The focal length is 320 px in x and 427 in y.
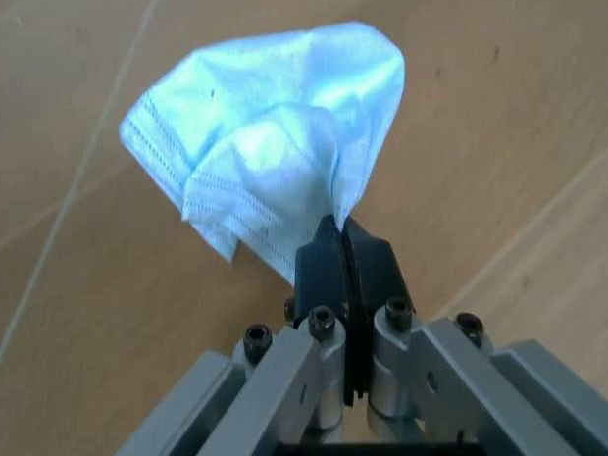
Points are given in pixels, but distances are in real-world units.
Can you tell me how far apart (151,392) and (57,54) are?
192 mm

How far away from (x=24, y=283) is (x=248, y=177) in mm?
126

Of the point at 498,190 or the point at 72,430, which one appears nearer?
the point at 72,430

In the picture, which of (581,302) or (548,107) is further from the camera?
(548,107)

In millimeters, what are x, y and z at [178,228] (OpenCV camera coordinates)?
(-66, 0, 169)

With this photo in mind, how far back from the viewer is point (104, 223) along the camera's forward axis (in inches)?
6.75

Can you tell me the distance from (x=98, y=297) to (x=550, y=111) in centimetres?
26.0

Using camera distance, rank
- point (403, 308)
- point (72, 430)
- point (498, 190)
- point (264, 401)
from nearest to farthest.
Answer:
point (264, 401)
point (403, 308)
point (72, 430)
point (498, 190)

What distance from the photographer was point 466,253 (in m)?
0.157

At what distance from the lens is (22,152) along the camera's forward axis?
0.623ft

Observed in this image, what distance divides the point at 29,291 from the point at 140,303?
6.0 cm

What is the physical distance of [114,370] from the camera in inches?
5.73

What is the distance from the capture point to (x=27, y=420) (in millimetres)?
140

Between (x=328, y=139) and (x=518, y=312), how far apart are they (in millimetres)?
107

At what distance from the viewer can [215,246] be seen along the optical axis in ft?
0.534

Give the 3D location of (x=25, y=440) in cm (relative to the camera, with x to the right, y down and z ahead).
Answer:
(-12.2, 7.0, 13.7)

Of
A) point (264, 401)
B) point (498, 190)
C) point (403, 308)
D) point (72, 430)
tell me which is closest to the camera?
point (264, 401)

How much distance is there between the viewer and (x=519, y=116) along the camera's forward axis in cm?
18.3

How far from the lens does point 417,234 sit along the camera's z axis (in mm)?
162

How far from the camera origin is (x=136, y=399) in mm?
141

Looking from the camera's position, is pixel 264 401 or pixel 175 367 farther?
pixel 175 367

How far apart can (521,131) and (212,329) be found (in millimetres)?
187

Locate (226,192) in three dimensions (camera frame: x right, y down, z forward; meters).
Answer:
(-0.036, -0.013, 0.149)
